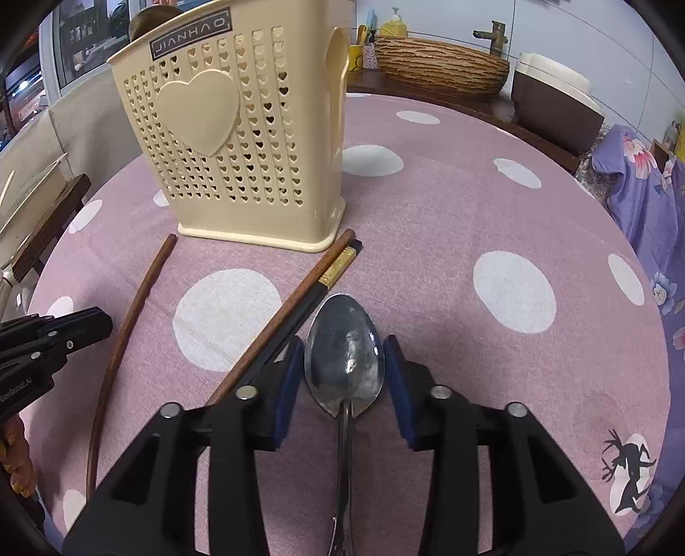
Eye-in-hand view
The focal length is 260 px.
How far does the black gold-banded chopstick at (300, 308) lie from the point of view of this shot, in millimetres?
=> Approximately 140 millimetres.
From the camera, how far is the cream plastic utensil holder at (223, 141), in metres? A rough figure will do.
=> Depth: 0.11 metres.
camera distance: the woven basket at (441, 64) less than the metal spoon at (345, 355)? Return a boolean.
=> false
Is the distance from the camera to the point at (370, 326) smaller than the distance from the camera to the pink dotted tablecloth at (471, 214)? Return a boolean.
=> true
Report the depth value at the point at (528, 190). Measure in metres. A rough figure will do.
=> Approximately 0.23 metres.
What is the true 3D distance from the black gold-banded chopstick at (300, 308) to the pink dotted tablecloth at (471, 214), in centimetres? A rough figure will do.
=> About 16 centimetres, straight-line.
